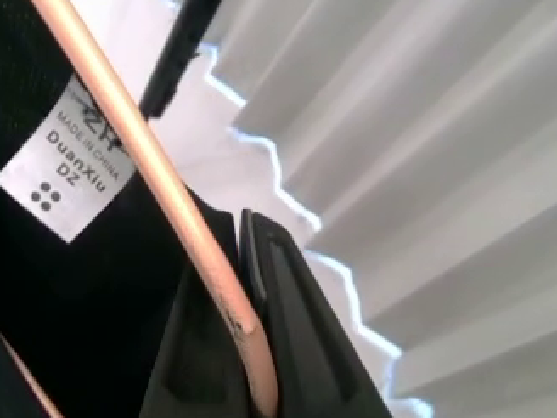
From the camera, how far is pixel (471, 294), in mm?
Somewhere near 1192 millimeters.
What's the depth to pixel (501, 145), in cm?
109.9 centimeters from the camera.
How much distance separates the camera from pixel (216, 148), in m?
1.486 meters.
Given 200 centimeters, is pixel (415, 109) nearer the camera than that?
yep
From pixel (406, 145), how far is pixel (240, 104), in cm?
roughly 54.9 centimeters
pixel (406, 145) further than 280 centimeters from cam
nope
